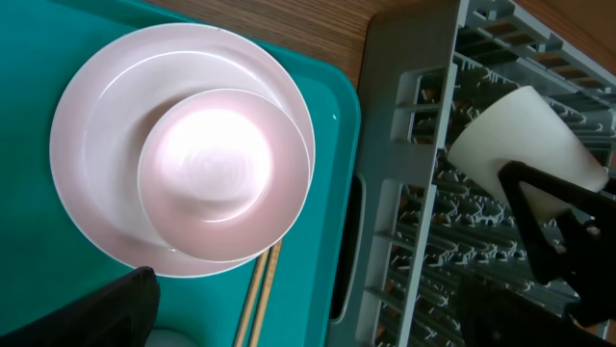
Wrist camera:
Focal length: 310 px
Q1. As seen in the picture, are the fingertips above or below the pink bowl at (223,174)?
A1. below

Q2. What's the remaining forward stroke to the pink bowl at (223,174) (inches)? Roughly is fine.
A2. approx. 6in

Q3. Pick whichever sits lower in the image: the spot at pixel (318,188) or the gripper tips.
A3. the gripper tips

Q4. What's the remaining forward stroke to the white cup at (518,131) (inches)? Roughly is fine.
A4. approx. 6in

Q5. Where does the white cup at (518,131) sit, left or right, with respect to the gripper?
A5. right

